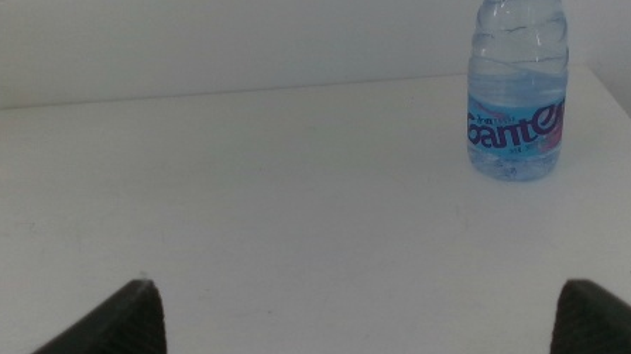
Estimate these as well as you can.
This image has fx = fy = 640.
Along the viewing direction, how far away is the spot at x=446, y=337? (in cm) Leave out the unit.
33.8
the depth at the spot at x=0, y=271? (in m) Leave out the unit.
0.426
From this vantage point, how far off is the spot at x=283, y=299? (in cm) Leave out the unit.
37.6
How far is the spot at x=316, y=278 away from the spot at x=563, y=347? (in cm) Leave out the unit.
28.1
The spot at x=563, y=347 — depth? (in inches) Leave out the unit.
4.5
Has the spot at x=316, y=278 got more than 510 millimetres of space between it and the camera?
No
